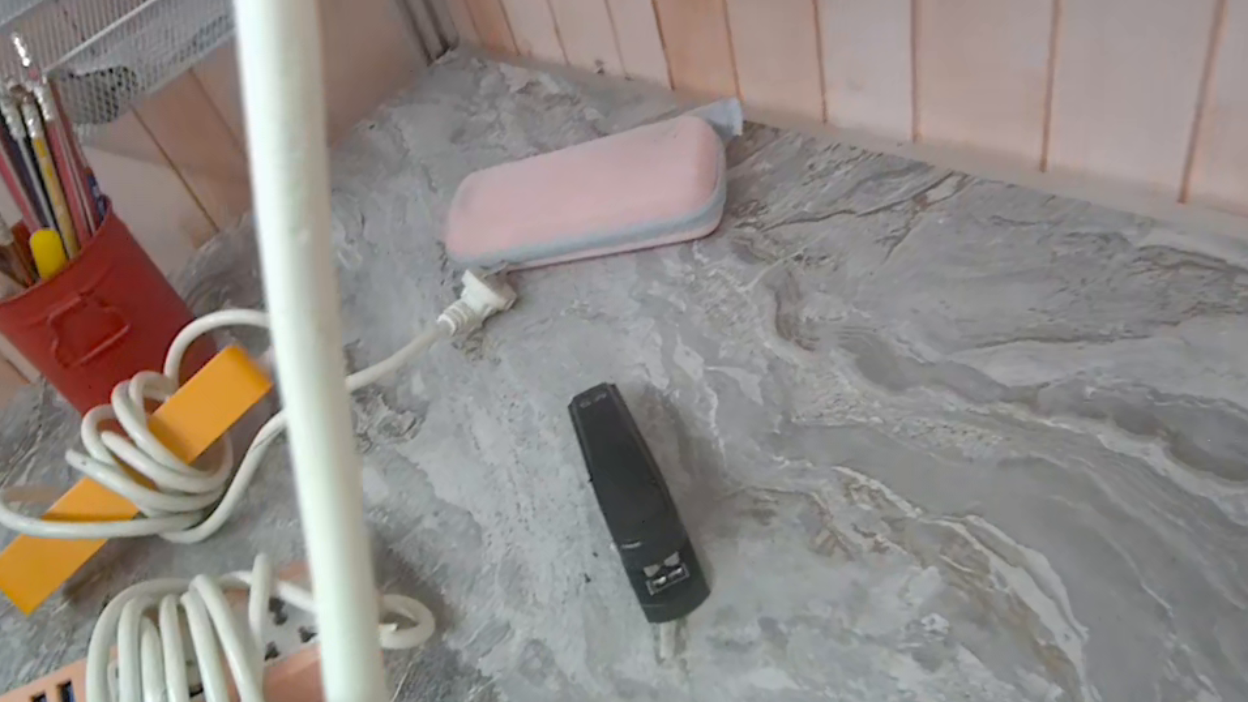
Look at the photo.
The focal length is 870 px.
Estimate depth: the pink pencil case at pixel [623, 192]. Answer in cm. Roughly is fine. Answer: I'd estimate 51 cm.
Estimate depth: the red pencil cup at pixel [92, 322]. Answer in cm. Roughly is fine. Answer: I'd estimate 51 cm.
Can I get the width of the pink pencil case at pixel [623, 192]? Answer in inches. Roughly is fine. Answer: Best guess: 3 in.
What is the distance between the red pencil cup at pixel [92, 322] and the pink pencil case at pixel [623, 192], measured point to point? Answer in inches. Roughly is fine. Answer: approx 12 in
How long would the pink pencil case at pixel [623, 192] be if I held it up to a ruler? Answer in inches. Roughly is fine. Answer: It measures roughly 7 in.
